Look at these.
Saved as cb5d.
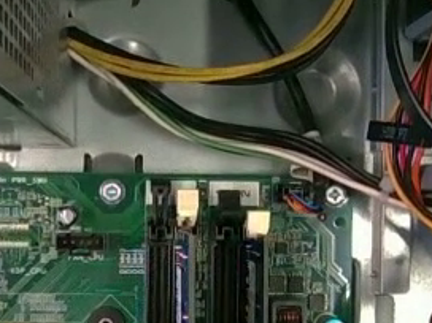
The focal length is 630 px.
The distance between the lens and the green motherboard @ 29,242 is 19.7 cm.
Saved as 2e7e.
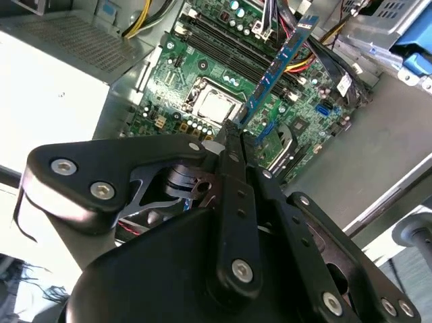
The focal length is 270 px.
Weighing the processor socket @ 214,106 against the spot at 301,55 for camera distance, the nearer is the spot at 301,55.
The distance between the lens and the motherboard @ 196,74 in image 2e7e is 32.1 cm.
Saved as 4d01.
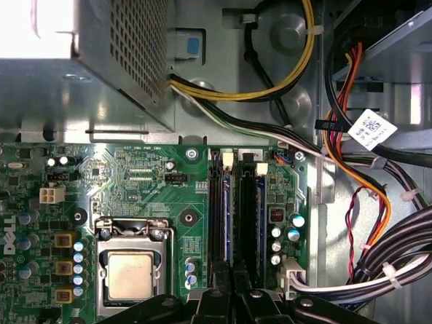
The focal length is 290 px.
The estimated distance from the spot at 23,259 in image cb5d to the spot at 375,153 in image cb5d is 12.1 cm.
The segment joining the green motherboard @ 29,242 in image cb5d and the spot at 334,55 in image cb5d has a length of 12.0 cm.
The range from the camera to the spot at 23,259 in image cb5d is 19.6 cm.
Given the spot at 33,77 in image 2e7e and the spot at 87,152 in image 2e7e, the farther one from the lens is the spot at 33,77 in image 2e7e.
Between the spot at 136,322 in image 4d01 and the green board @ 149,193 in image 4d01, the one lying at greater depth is the green board @ 149,193 in image 4d01.
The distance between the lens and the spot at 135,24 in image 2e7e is 27.7 cm.
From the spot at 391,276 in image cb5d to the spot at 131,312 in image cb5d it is 8.8 cm.
